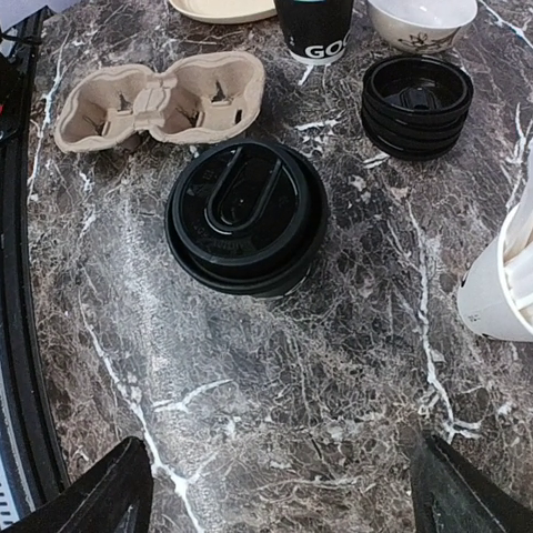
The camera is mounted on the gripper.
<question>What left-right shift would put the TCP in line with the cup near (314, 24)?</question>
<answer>right: 2.9 cm</answer>
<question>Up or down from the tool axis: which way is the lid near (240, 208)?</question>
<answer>up</answer>
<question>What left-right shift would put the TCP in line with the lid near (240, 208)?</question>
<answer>left: 2.1 cm</answer>
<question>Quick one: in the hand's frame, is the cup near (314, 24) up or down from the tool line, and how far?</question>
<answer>up: 15.7 cm</answer>
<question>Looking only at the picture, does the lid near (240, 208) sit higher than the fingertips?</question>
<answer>yes</answer>
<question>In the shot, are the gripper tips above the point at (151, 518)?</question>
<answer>yes</answer>
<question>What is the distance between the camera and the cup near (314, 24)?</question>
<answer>roughly 29.3 cm</answer>
